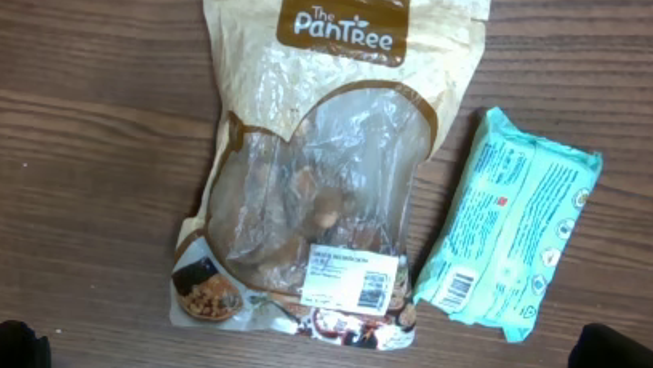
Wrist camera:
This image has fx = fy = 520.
Query: Which one is more in the foreground, the spot at column 645, row 261 or the spot at column 189, row 16? Answer in a sentence.
Result: I'd say the spot at column 189, row 16.
Query: If you measured straight from the spot at column 645, row 261 to the spot at column 290, row 48 with a ruler, what would you get? Answer in a sentence.
Result: It comes to 265 mm.
Query: I'm wondering how far the spot at column 128, row 141 is from the spot at column 498, row 242. Answer in a sentence.
Result: It comes to 226 mm.
Query: Find the depth of the spot at column 53, row 232. Tell me briefly.
Result: Around 308 mm.
Query: Tell me the distance from the camera to the spot at column 290, row 48. Tell me briefly.
Result: Maybe 273 mm.
